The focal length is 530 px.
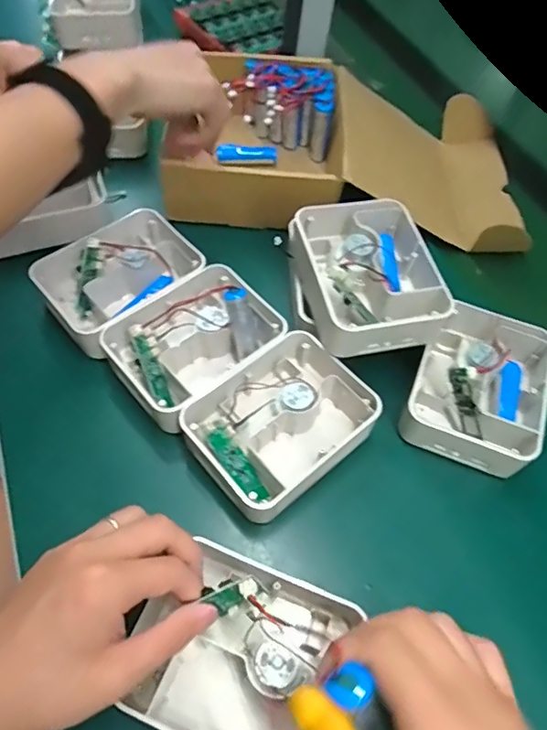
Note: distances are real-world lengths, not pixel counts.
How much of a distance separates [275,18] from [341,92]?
0.244m

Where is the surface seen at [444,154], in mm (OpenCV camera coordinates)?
(195, -241, 601)

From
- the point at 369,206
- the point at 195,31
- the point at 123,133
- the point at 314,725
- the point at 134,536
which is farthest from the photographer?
the point at 195,31

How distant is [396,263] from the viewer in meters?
0.455

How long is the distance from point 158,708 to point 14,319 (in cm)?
35.8

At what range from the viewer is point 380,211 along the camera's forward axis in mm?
448

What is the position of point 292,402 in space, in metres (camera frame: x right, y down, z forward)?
(0.014, 0.028, 0.395)

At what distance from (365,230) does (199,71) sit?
191 millimetres

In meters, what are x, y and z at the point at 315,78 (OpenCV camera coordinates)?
(0.046, -0.316, 0.580)

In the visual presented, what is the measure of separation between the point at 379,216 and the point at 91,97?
24.0 centimetres

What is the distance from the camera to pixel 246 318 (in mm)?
418

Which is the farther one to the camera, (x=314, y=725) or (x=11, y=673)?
(x=11, y=673)

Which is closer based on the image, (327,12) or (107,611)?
(107,611)

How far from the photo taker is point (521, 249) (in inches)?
21.53

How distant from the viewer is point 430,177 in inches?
22.45

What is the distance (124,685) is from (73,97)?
0.363m

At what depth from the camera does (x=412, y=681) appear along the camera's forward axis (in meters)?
0.218

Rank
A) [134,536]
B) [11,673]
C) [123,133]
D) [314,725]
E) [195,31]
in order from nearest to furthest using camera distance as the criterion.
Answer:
1. [314,725]
2. [11,673]
3. [134,536]
4. [123,133]
5. [195,31]

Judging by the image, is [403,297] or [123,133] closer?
[403,297]

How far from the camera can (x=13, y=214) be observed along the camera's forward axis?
13.66 inches

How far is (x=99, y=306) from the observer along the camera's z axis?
465 mm

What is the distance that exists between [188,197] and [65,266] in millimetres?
136

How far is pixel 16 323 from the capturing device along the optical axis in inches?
19.71
